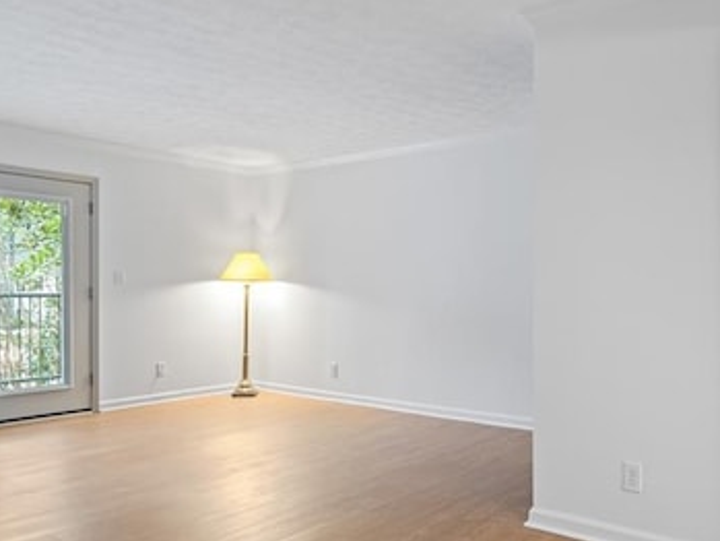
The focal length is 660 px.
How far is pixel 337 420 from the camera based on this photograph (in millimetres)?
5527

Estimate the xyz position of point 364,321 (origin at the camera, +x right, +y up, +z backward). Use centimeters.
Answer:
(6, -48, -624)

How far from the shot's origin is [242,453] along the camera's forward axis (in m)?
4.53

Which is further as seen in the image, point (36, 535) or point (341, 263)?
point (341, 263)

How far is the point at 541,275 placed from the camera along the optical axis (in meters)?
2.92

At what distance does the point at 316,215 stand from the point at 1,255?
2580 mm

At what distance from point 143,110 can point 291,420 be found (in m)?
2.59

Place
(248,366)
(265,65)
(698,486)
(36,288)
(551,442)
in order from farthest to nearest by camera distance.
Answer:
(248,366) → (36,288) → (265,65) → (551,442) → (698,486)

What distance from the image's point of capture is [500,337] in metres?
5.22

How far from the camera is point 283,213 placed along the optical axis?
23.1ft

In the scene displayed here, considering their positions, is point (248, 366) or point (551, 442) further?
point (248, 366)

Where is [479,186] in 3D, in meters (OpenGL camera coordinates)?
(1.00, 0.69, -5.37)

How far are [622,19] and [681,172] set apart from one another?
712 millimetres

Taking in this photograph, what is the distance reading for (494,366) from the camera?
526 centimetres

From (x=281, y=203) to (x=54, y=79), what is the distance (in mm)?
2927

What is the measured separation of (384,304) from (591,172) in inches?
137

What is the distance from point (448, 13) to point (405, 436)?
3.04 m

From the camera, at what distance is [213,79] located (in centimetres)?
420

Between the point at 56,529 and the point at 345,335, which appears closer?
the point at 56,529

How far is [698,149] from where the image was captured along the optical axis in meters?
2.43

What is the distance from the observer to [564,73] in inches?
113

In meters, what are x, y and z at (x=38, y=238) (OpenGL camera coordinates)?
(-2.55, 0.25, -5.90)

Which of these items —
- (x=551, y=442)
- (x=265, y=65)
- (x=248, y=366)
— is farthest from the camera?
(x=248, y=366)
